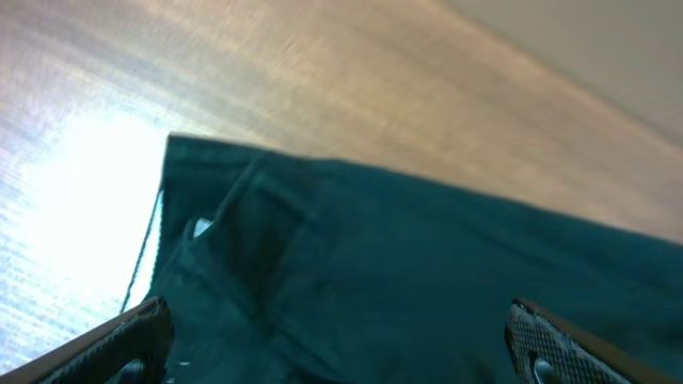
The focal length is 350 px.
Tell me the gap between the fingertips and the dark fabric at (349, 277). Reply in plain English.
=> Roughly 14.0cm.
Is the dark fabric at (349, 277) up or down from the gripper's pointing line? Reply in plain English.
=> Go down.
